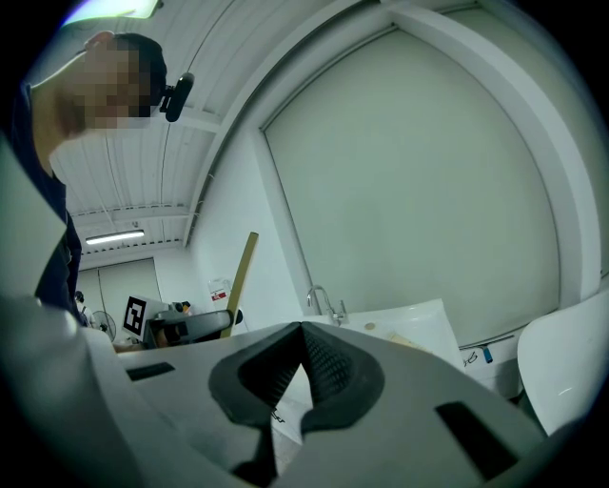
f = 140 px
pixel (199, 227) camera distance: 92.6 inches
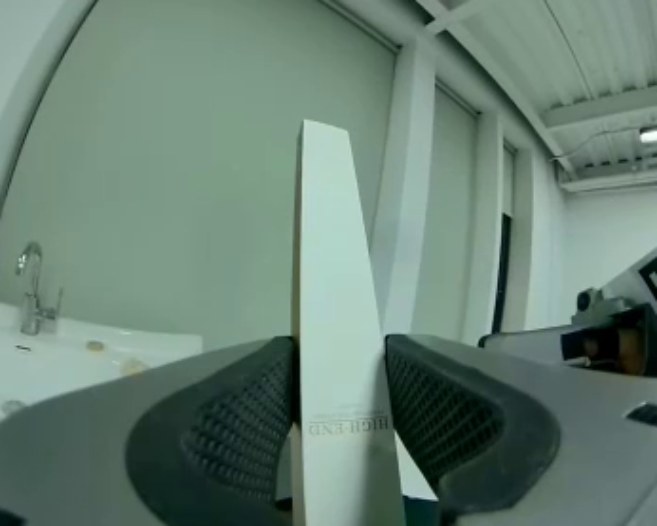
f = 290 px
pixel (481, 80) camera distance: 70.0 inches
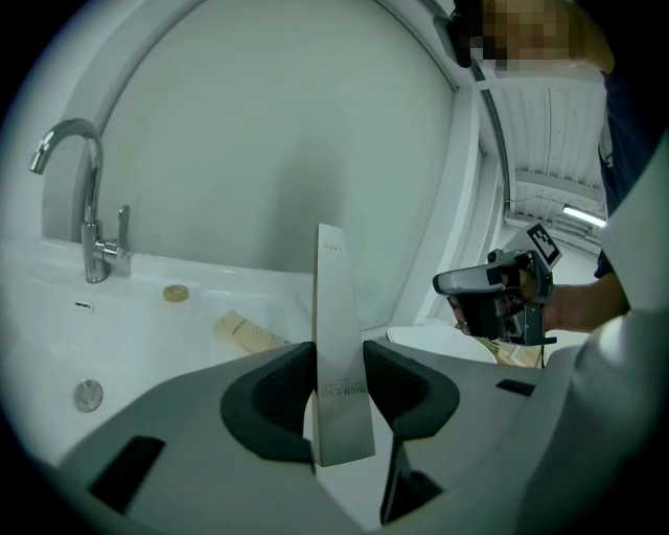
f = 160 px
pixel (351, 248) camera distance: 26.7 inches
